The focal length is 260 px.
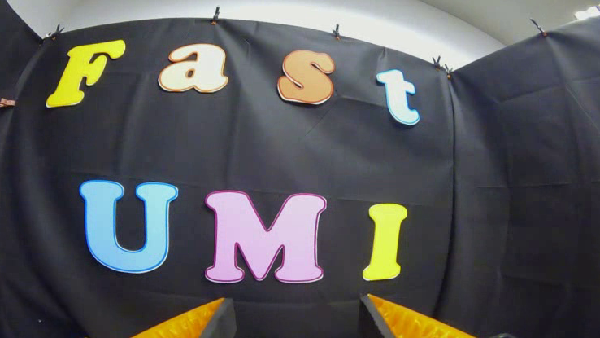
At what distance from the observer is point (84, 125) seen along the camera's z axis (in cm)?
60.9

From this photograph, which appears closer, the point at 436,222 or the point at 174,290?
the point at 174,290

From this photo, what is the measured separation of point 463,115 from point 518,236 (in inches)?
23.41

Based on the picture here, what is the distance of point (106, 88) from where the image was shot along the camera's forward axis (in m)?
0.643

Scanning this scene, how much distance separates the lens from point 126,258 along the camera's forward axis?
59.5 centimetres

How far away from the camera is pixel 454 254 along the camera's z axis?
31.25 inches

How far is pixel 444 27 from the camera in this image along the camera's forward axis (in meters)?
1.475

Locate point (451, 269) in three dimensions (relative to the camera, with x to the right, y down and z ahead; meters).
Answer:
(0.563, 0.411, 0.779)

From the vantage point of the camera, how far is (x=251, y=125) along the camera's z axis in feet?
2.438

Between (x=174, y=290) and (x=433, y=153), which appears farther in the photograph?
(x=433, y=153)

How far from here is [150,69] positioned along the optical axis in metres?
0.691

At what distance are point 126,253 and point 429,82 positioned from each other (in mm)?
1314

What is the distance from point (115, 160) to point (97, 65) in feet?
1.389

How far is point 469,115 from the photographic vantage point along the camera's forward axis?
2.890ft

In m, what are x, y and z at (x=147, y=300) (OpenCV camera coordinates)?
(-0.459, 0.438, 0.586)

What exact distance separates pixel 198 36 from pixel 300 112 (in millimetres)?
490

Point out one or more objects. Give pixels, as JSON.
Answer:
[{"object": "black cloth wall", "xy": [544, 214]}]
